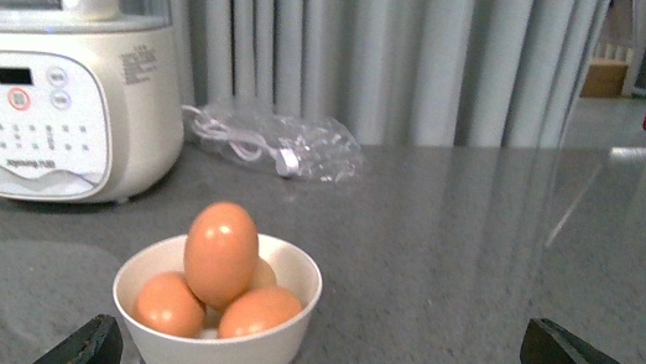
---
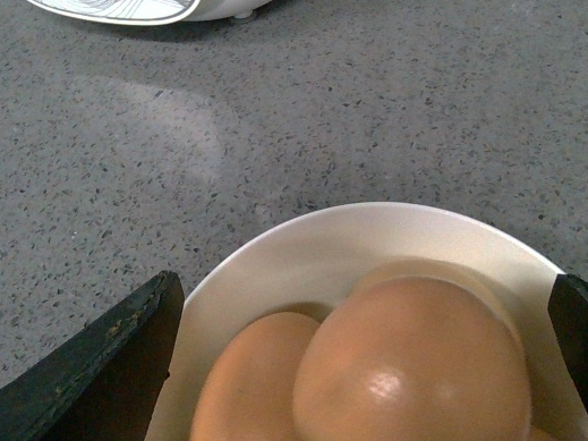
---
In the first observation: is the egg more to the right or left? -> left
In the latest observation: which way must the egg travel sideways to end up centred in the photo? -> left
